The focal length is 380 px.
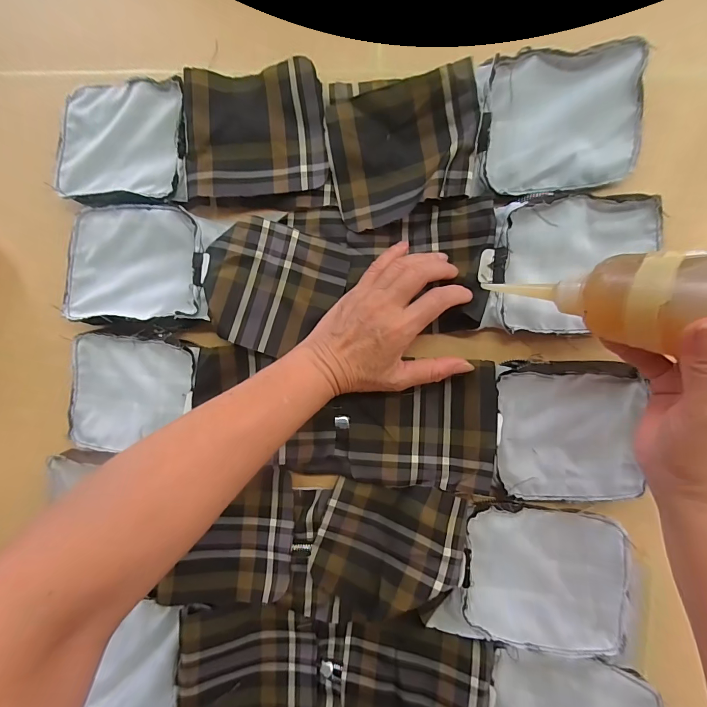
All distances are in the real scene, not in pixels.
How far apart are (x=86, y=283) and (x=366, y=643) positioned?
16.84 inches

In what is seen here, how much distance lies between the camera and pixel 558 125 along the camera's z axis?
12.51 inches

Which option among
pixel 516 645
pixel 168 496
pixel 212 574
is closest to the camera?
pixel 168 496

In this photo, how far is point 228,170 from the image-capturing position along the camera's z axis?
1.132ft

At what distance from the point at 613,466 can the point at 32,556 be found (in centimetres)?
39.5

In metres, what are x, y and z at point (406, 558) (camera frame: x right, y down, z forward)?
(0.046, 0.177, 0.326)

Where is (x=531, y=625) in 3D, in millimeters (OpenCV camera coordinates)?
(148, 226, 313)

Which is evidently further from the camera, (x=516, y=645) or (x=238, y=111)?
(x=238, y=111)

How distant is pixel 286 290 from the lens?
353 mm

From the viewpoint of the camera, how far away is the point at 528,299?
0.325 meters

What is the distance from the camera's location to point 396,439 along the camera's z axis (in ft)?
1.129

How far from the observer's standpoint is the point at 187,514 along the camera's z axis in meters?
0.217

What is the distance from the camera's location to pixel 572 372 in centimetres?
31.7

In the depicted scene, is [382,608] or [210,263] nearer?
[382,608]

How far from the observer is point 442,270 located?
1.033 ft

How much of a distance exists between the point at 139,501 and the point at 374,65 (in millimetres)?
391

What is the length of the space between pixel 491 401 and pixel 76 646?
30.2 cm

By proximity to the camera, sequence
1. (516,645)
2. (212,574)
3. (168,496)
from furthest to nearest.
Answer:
1. (212,574)
2. (516,645)
3. (168,496)

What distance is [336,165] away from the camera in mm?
345

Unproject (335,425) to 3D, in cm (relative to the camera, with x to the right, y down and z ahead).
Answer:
(-1.7, 6.6, 34.8)

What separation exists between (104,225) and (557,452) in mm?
467

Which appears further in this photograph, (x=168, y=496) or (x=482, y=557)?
(x=482, y=557)

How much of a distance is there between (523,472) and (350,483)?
15.3cm
